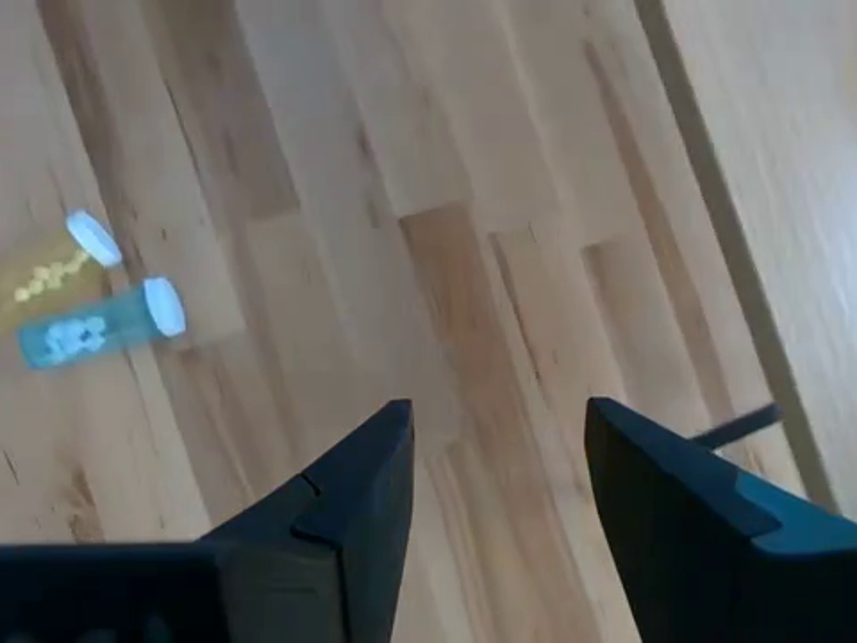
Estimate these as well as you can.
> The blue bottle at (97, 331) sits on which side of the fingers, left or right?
Left.
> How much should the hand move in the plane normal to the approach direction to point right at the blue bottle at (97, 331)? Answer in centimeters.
Left 18 cm and down 4 cm.
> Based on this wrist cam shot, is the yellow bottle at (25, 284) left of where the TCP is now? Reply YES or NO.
YES.
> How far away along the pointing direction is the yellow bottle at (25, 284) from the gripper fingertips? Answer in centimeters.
16 cm.
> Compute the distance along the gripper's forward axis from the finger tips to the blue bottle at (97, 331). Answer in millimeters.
151 mm.
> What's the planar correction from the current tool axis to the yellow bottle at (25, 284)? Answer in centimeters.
Left 21 cm and down 2 cm.
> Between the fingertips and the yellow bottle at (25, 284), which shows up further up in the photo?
The yellow bottle at (25, 284).
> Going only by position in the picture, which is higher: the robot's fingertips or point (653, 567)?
The robot's fingertips.
